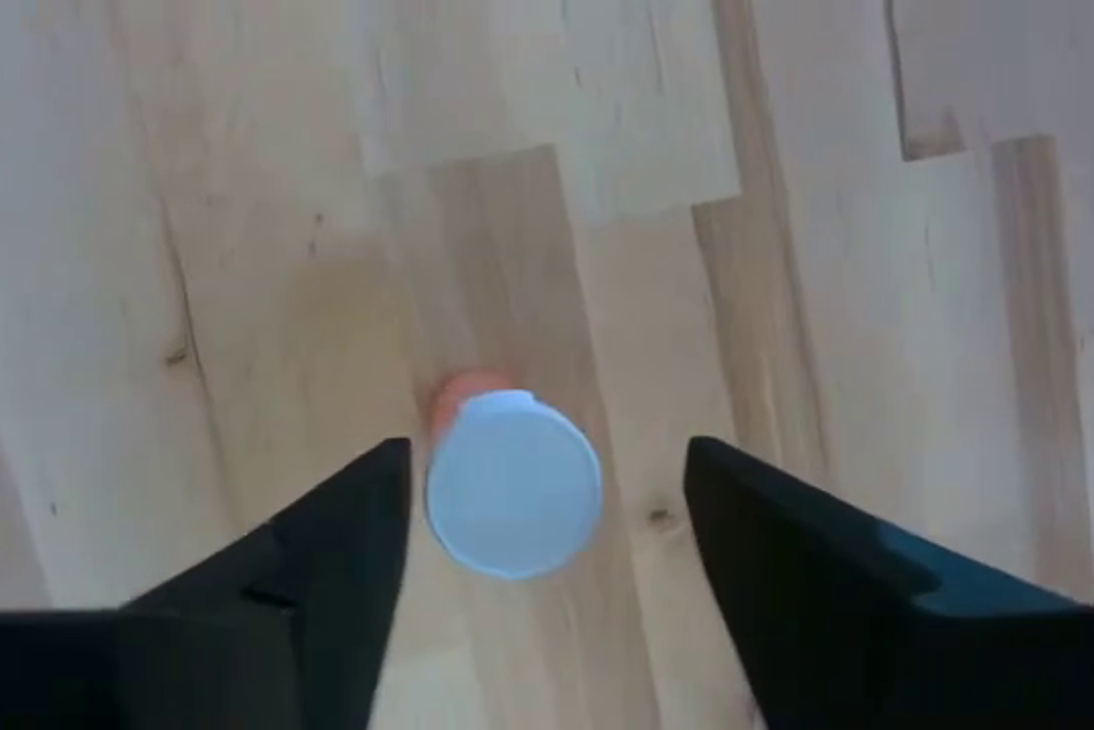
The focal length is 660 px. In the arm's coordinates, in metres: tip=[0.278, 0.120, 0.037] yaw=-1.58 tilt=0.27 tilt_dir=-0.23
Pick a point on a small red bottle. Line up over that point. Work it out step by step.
Small red bottle: pixel (511, 483)
Going straight down, the gripper lands at: (566, 473)
Gap right in the picture ≈ -0.010 m
Gap up in the picture ≈ 0.001 m
Picture right, in the arm's axes = (cos(yaw), sin(yaw)) = (cos(-1.58), sin(-1.58)) = (-0.009, -1.000)
Picture up, in the arm's axes = (-sin(yaw), cos(yaw)) = (1.000, -0.009)
Move = gap right × picture right + gap up × picture up = -0.010 × (-0.009, -1.000) + 0.001 × (1.000, -0.009) = (0.001, 0.010) m
Goal = tip + move = (0.278, 0.120) + (0.001, 0.010) = (0.279, 0.130) m
Distance to move = √(0.001² + 0.010²) = 0.010 m
Lined up already (within 0.02 m)? 0.010 < 0.02, so yes
